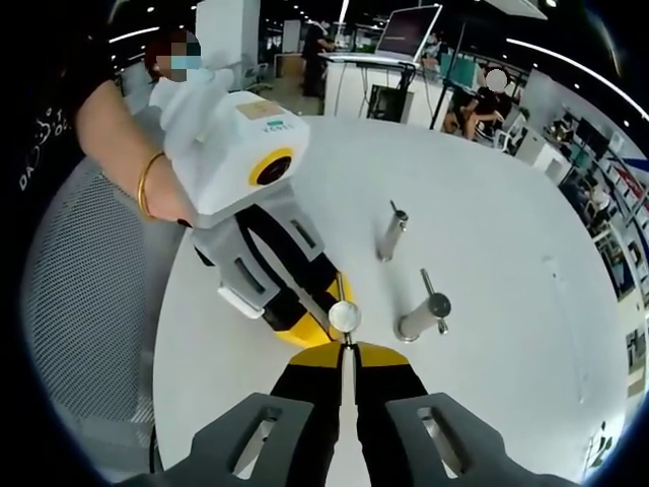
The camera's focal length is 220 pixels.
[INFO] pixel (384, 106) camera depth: 203.5 cm
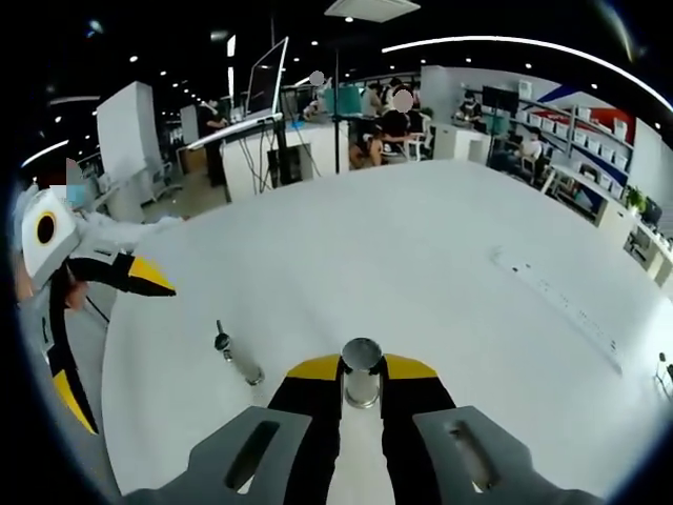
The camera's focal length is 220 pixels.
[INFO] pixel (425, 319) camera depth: 20.7 cm
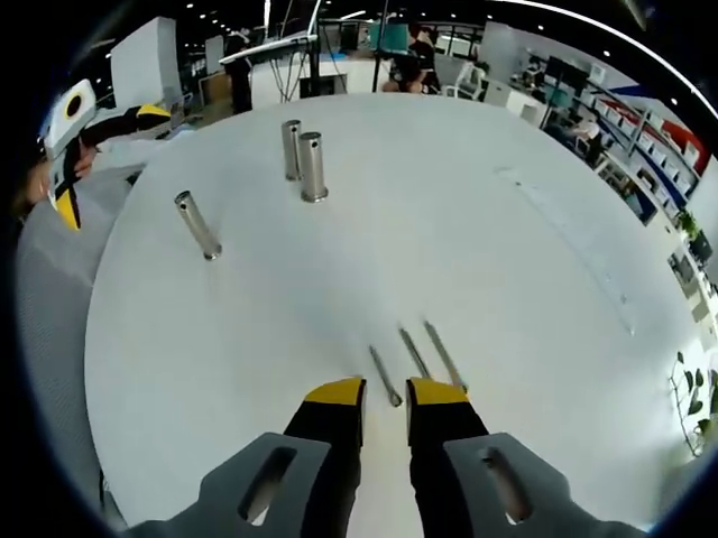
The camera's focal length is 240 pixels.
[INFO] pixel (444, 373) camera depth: 13.0 cm
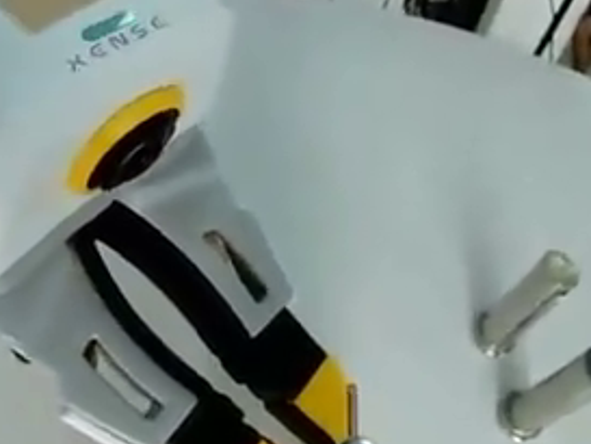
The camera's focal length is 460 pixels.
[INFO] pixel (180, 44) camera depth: 6.8 cm
